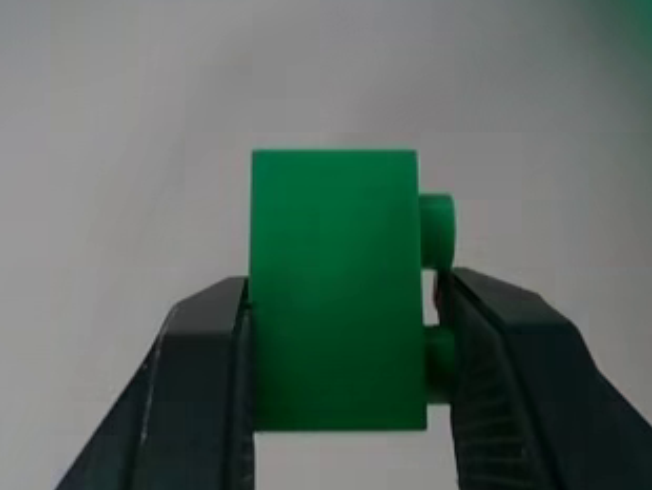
Prompt: How far away does the small green brick at pixel (335, 282) sit from the point where this was shot?
Response: 92 mm

Prompt: ok so the point at (221, 390) and the point at (295, 316), which one is further away from the camera in this shot
Response: the point at (295, 316)

Prompt: Where along the depth axis is the point at (592, 423), counting from the camera?
Response: 67 mm

Prompt: Range to the point at (440, 358)?
Response: 92 mm

